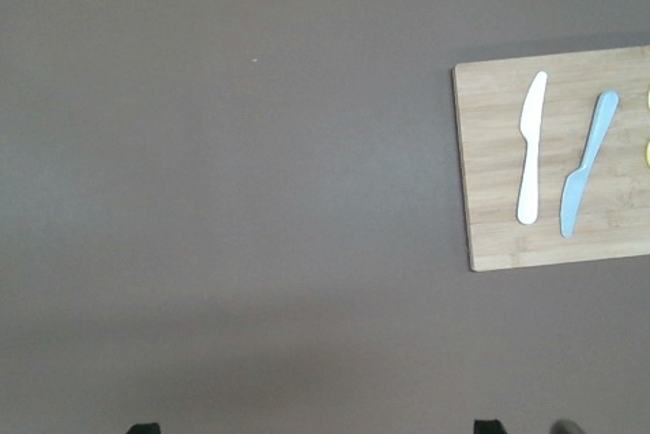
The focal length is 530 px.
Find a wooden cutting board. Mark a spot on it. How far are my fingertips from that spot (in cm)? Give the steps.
Where the fingertips would meet: at (317, 429), depth ≈ 16.4 cm
Wooden cutting board: at (635, 213), depth ≈ 60.3 cm
Forward = object depth − fingertip depth = 60.3 − 16.4 = 43.9 cm
Right of the fingertips ≈ 33.7 cm
Down from the fingertips ≈ -8.7 cm
Total distance = √(forward² + right² + down²) = √(43.9² + 33.7² + (-8.7)²) = 56.0 cm
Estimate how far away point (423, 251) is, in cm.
61.4
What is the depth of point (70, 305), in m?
0.616
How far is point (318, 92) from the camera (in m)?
0.609
